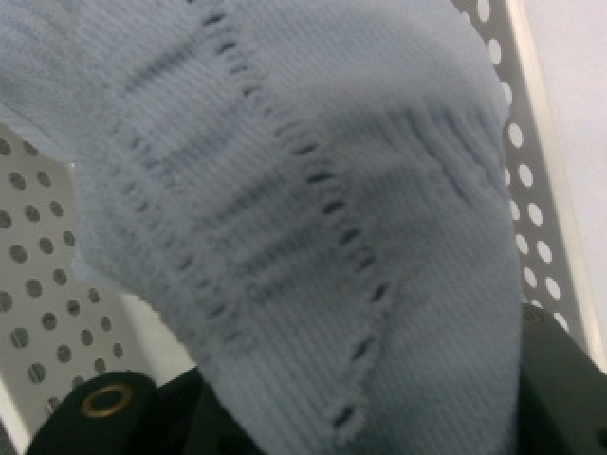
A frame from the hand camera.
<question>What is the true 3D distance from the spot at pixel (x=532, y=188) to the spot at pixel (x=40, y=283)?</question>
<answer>Approx. 200 mm.</answer>
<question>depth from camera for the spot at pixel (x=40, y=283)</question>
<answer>Approx. 179 mm.</answer>
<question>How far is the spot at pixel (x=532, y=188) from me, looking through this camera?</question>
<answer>Approx. 144 mm.</answer>
